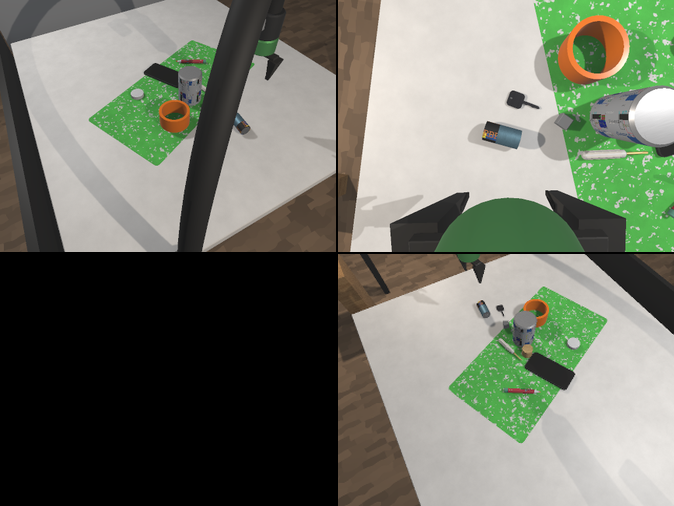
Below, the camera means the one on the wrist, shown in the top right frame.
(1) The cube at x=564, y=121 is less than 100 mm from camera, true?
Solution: nope
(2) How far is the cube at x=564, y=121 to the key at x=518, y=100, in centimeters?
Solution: Best guess: 8.4 cm.
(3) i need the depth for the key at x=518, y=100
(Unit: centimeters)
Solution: Close to 32.0 cm.
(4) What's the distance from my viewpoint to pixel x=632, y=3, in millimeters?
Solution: Around 314 mm.
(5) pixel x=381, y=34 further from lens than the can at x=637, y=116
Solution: yep
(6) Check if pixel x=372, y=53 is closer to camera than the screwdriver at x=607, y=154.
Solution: nope
